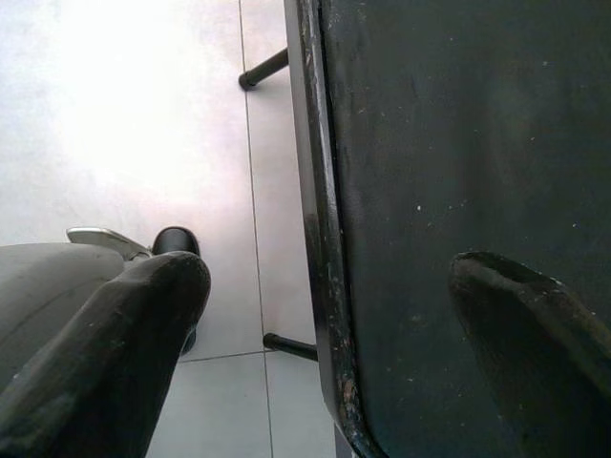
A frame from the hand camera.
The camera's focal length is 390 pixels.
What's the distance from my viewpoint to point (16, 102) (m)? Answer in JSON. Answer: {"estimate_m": 0.546}
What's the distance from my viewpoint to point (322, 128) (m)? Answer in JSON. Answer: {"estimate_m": 0.218}
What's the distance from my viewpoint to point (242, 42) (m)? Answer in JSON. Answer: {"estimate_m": 0.587}
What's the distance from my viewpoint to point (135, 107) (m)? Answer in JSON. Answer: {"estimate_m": 0.570}
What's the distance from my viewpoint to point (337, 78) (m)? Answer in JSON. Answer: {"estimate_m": 0.221}
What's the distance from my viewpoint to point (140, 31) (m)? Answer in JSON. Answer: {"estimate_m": 0.564}
